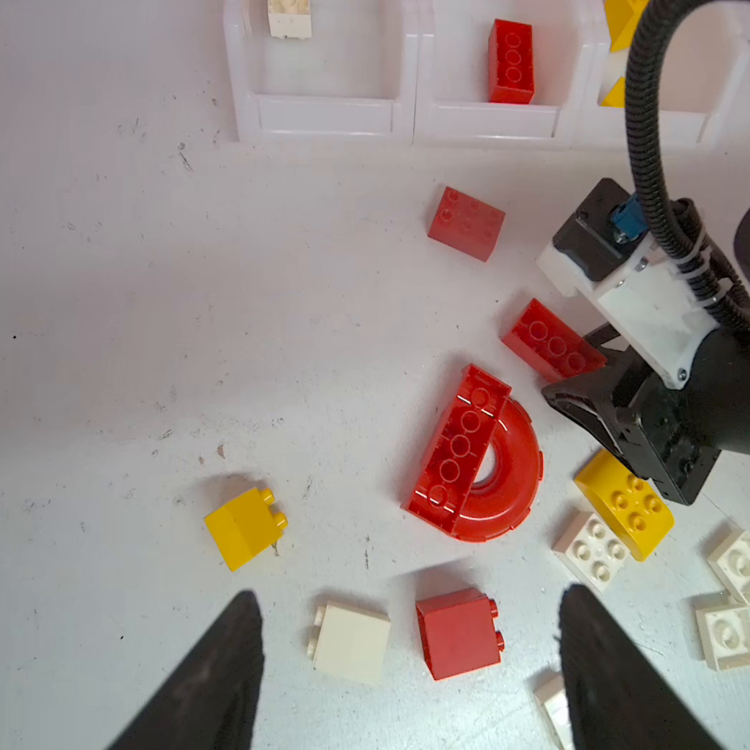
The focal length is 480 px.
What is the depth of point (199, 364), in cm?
31.4
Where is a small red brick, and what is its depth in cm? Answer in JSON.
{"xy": [460, 633], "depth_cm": 26.8}
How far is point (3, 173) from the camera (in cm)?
33.0
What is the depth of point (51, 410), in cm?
29.5
